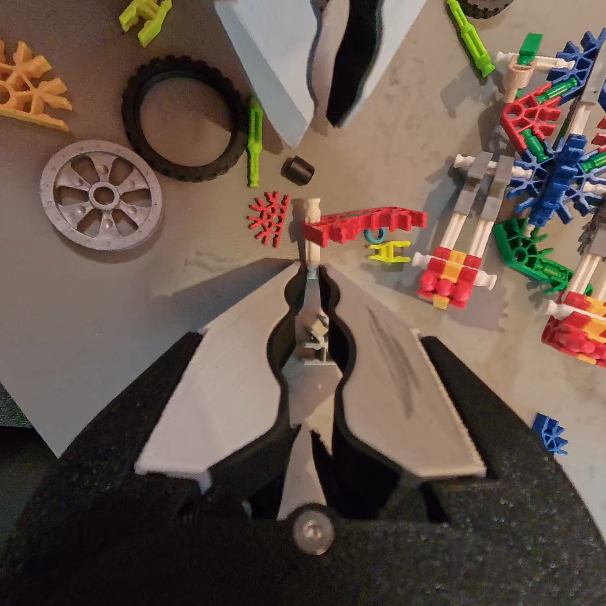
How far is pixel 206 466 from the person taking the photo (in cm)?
6.4

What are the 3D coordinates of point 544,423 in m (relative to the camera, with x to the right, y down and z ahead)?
(0.131, 0.066, 0.186)

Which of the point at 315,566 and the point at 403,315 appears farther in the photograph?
the point at 403,315

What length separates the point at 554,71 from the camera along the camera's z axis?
15.6cm

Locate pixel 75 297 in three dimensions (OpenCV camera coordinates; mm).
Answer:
(-84, -2, 135)

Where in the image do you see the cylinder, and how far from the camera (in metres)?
(298,170), 0.146 metres

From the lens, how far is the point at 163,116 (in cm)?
13.9

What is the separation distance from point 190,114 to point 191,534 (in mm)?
142

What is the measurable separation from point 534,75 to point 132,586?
0.25 meters

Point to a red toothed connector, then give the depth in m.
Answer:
[364,223], 0.148 m

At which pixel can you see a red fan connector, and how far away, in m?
(270, 219), 0.147 m

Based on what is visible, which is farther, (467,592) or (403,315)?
(403,315)

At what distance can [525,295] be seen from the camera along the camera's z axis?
0.18 metres

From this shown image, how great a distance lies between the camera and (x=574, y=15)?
0.18 m

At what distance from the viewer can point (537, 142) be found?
0.15 metres

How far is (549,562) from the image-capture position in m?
0.05

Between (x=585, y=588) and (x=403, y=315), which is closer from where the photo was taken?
(x=585, y=588)

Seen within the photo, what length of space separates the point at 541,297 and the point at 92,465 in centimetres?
21.0

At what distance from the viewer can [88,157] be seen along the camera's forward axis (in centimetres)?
13.3

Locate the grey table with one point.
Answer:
[30, 271]

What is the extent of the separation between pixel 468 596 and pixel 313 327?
115 millimetres

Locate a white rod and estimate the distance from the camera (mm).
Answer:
(312, 208), 140 mm

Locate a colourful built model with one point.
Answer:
(570, 166)
